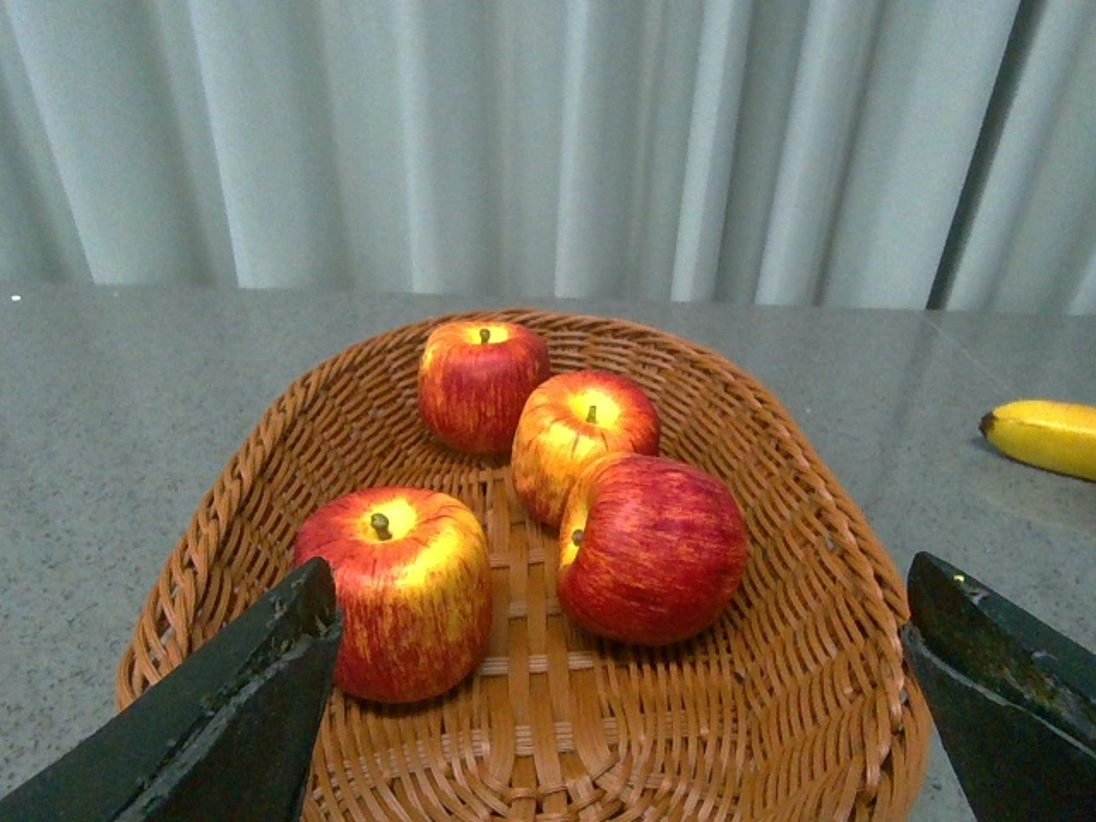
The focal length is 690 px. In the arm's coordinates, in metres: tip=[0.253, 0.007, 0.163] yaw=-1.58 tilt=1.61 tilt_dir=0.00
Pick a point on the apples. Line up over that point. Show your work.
Apples: at (651, 545)
Going straight down, the gripper lands: below the image
Offset right in the image ~ 0.028 m
Offset up in the image ~ 0.104 m
Image right, in the arm's axes = (cos(yaw), sin(yaw)) = (cos(-1.58), sin(-1.58)) = (-0.009, -1.000)
Image up, in the arm's axes = (-sin(yaw), cos(yaw)) = (1.000, -0.009)
Move = offset right * image right + offset up * image up = 0.028 * (-0.009, -1.000) + 0.104 * (1.000, -0.009) = (0.104, -0.029) m
Goal = tip + move = (0.253, 0.007) + (0.104, -0.029) = (0.357, -0.022) m
Length of the move = sqrt(0.104**2 + (-0.029)**2) = 0.108 m
Lined up before the move (within 0.02 m)? 0.108 >= 0.02, so no
